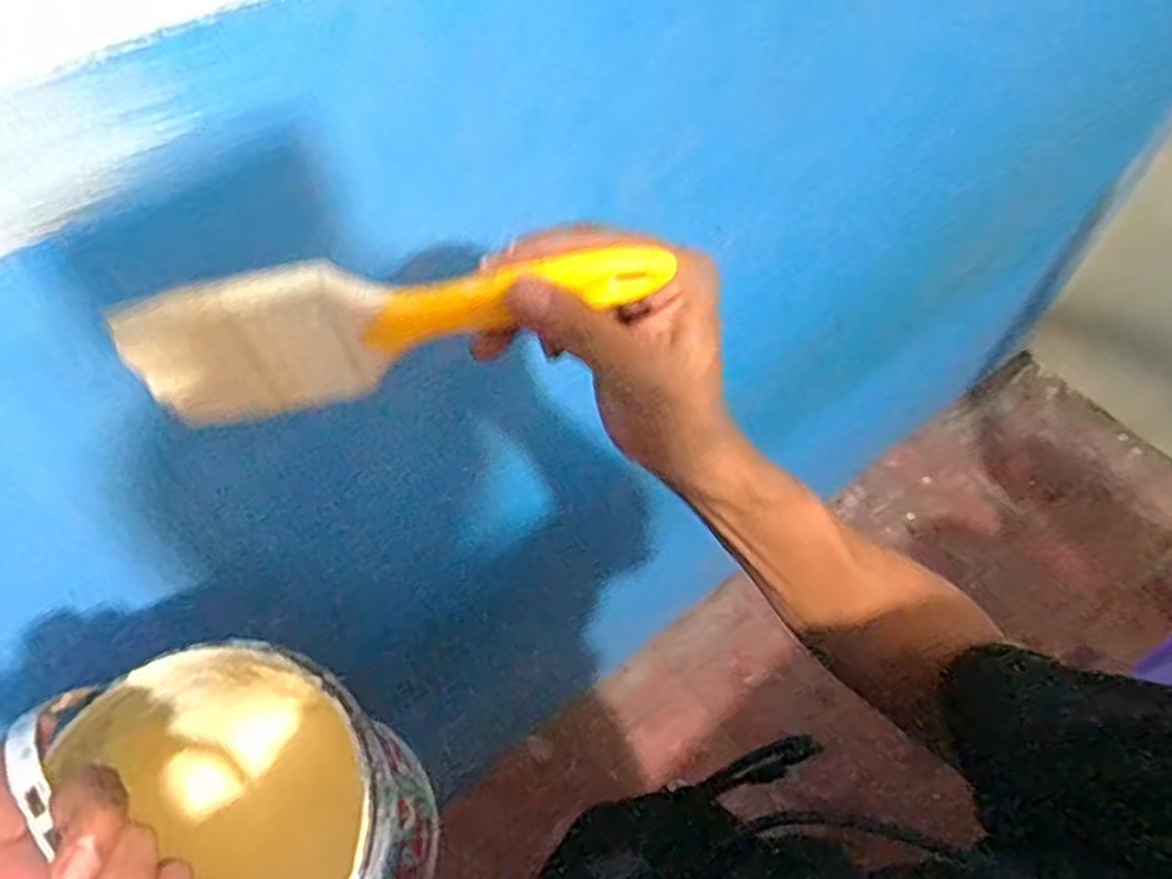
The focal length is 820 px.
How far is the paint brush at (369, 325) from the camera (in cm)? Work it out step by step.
Opposite edges: (129, 368), (676, 258)
Real size parallel to the image plane ~ 21.6 cm
Size in the image = sqrt((676 - 129)**2 + (368 - 258)**2) = 558 px
Distance = focal length * real size / size in the image = 820 * 21.6 / 558 = 31.7 cm
